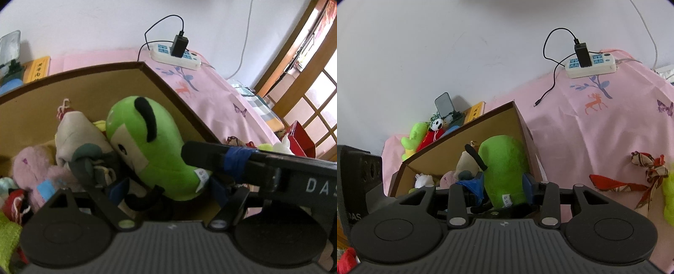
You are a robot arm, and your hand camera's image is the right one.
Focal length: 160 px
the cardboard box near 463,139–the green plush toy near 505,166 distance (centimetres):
15
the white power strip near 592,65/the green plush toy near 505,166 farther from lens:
white power strip
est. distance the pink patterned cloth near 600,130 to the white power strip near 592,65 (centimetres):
23
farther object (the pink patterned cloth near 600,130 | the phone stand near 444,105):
phone stand
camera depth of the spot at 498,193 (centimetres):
16
